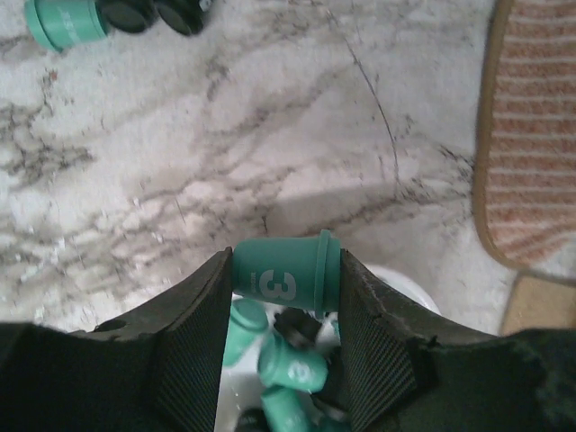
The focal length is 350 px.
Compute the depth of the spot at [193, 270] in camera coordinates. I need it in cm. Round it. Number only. 27
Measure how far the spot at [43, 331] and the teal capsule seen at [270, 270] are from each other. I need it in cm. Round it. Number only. 10
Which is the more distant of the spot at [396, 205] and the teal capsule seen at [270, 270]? spot at [396, 205]
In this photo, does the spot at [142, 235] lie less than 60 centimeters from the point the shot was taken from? Yes.
